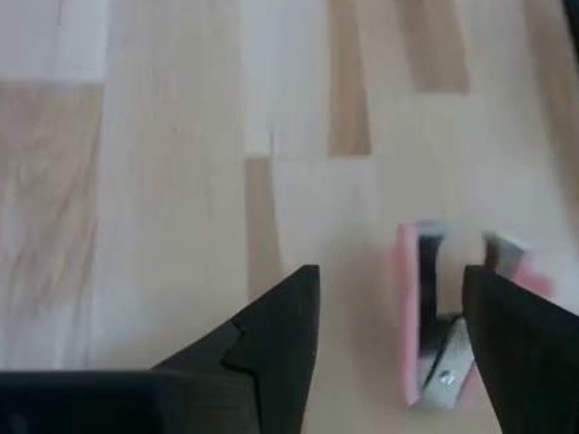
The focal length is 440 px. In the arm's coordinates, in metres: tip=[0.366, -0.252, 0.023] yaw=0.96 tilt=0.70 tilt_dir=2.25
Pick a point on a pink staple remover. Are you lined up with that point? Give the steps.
Pink staple remover: at (439, 378)
Spot straight below the gripper: (365, 297)
Error right in the picture: about 0.022 m
Error up in the picture: about -0.025 m
Picture right, in the arm's axes = (cos(yaw), sin(yaw)) = (cos(0.96), sin(0.96)) = (0.574, 0.819)
Picture up, in the arm's axes = (-sin(yaw), cos(yaw)) = (-0.819, 0.574)
Move = error right * picture right + error up * picture up = 0.022 * (0.574, 0.819) + (-0.025) * (-0.819, 0.574) = (0.033, 0.004) m
Target = tip + move = (0.366, -0.252) + (0.033, 0.004) = (0.399, -0.248) m
Distance to move = sqrt(0.033^2 + 0.004^2) = 0.033 m
Lined up (within 0.02 m)? 0.033 >= 0.02, so no
